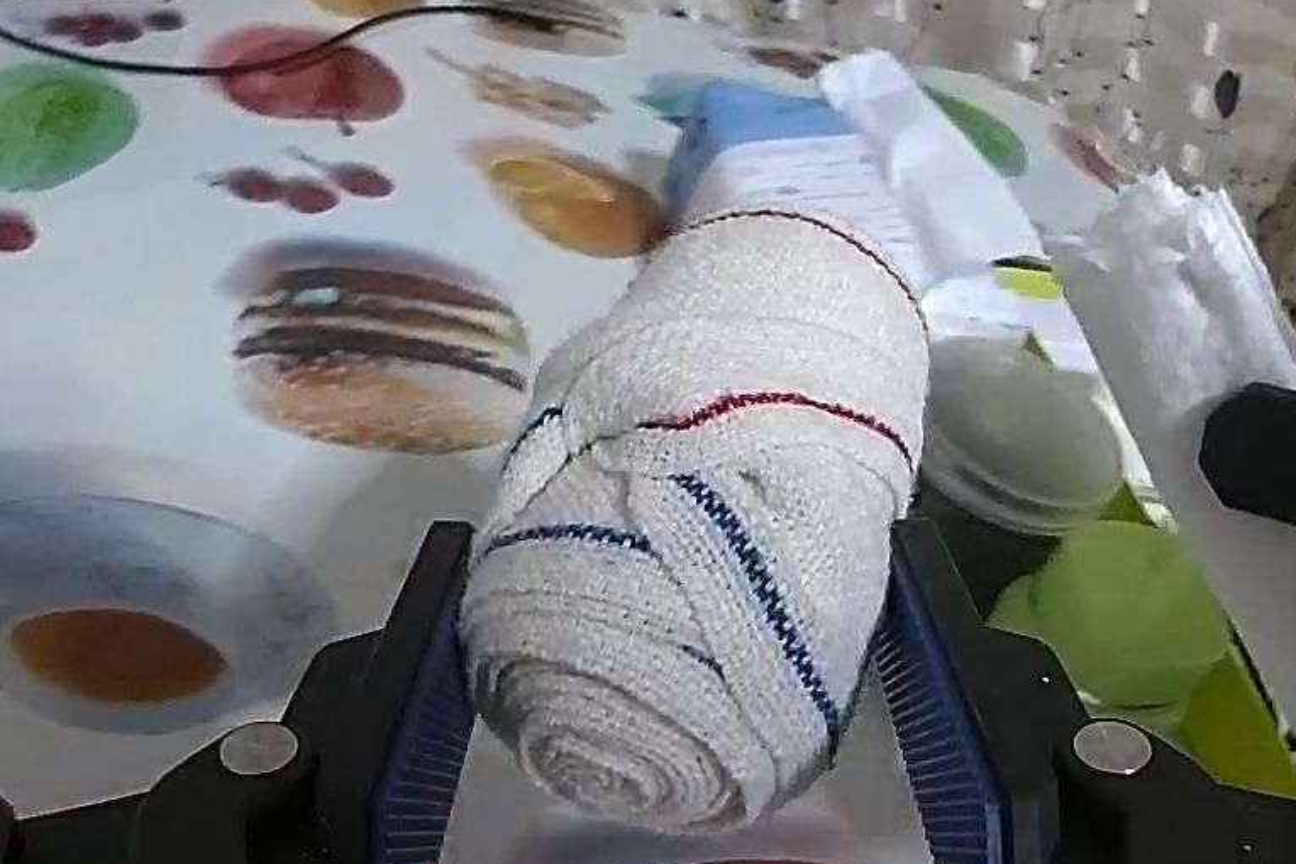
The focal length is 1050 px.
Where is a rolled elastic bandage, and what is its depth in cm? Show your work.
Position in the image: (712, 481)
Edge pixels: (509, 458), (889, 568)
Apparent size = √((889 − 509)² + (568 − 458)²) = 396 px
Actual size ≈ 4.0 cm
Distance = focal length × actual size ÷ apparent size = 1050 × 4.0 ÷ 396 = 10.6 cm
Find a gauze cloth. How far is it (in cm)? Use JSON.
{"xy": [1203, 295], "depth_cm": 14.0}
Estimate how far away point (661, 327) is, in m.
0.11
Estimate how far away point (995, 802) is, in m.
0.07
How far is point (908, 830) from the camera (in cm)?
22.6
